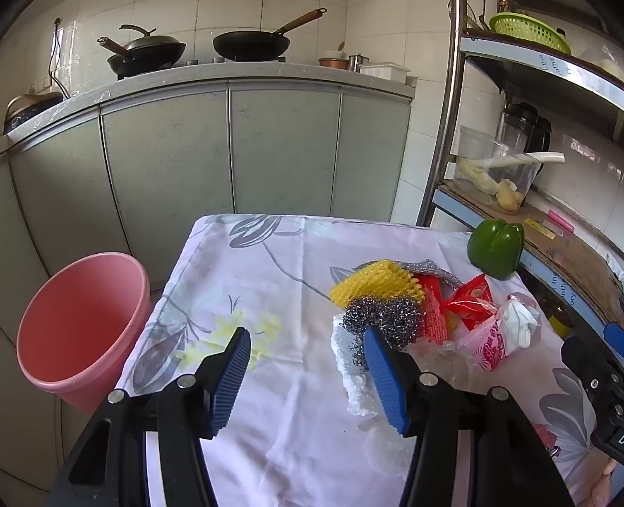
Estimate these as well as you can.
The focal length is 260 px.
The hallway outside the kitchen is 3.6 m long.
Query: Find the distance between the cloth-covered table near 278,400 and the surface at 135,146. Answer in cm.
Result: 75.5 centimeters
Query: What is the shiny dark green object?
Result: It is a green bell pepper.
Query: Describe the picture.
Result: A black gripper with blue pads faces a cloth-covered table holding a green pepper, scrubbers and crumpled wrappers, with a pink bin to the left and pans on a counter behind.
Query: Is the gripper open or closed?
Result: The gripper is open.
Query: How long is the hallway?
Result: 3.6 m
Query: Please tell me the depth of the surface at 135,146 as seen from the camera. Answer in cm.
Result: 56.3 centimeters
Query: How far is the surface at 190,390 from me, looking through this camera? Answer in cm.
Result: 6.6 centimeters
